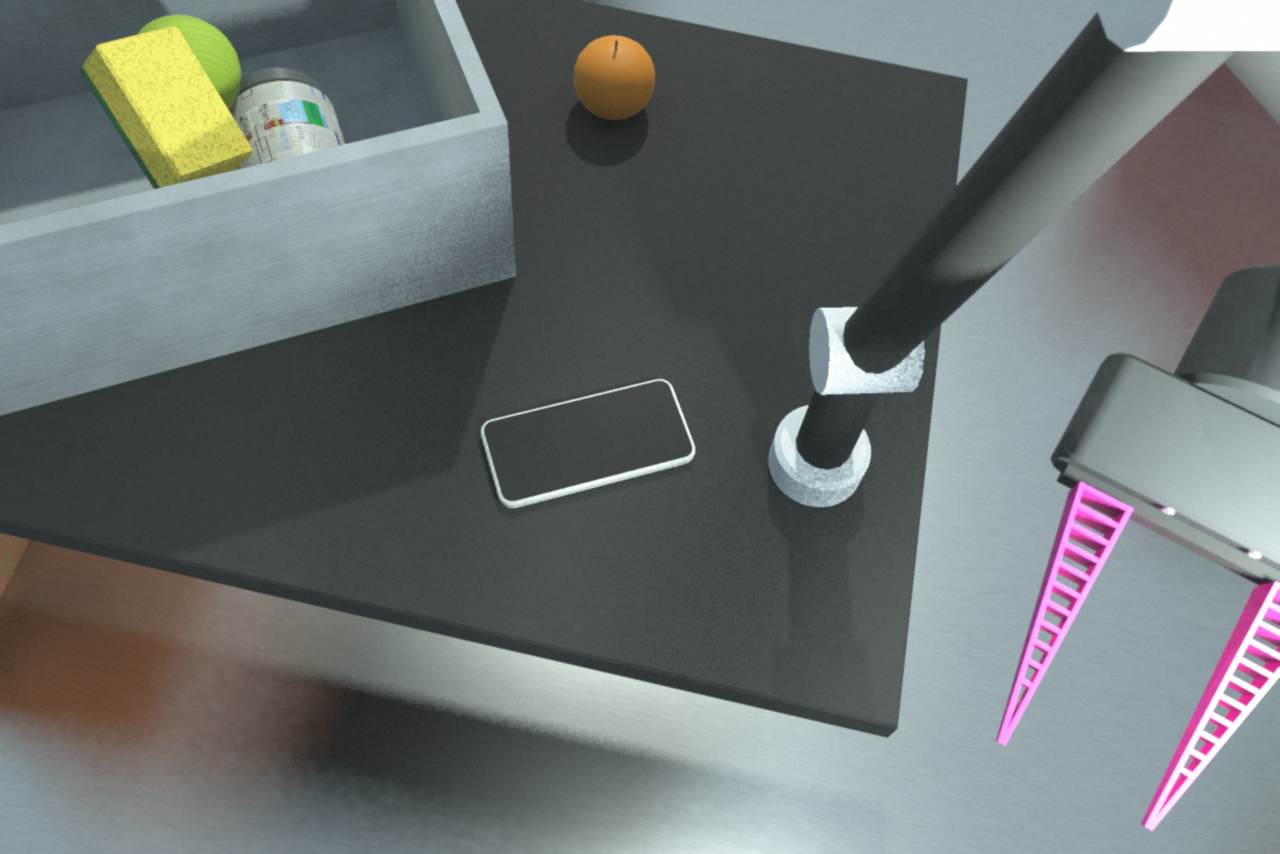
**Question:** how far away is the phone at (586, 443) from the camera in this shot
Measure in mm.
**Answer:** 829 mm.

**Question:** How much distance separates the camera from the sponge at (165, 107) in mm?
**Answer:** 760 mm.

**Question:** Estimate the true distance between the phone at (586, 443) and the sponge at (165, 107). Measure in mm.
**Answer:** 358 mm.

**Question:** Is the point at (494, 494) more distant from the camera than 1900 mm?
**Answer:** No.

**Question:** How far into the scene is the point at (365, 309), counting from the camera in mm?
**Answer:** 870 mm.

